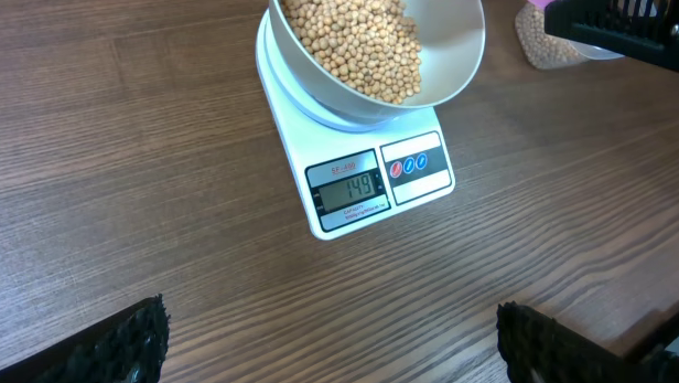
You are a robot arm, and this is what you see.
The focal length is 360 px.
> which is nearer, pixel (648, 131) or pixel (423, 261)
pixel (423, 261)
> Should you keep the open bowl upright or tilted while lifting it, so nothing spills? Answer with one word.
Upright
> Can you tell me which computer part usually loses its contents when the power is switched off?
RAM
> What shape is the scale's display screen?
Rectangular
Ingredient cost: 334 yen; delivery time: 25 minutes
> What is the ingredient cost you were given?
334 yen
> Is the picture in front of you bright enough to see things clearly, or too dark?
Bright enough
> What distance is the digital kitchen scale located at (302, 148) from the camera at, in centimeters? Round it. Leave out the unit.
29
